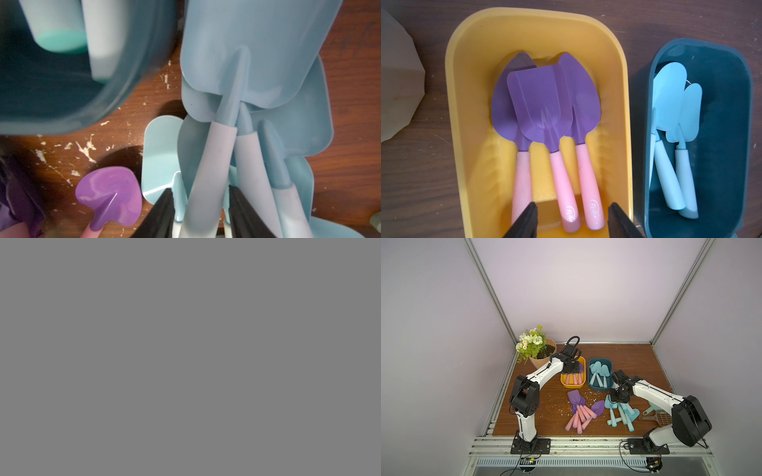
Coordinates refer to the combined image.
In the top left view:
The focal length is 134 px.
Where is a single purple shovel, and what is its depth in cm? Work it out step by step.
Location: (109, 192)
Opposite edges: (101, 168), (114, 221)
Size in pixels = sqrt((114 - 101)^2 + (221 - 168)^2) = 55 px
Physical size: about 6.5 cm
Distance = focal length * physical size / size in pixels = 134 * 6.5 / 55 = 15.8 cm
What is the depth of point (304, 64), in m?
0.093
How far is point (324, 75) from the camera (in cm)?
10.1
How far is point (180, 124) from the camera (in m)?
0.124
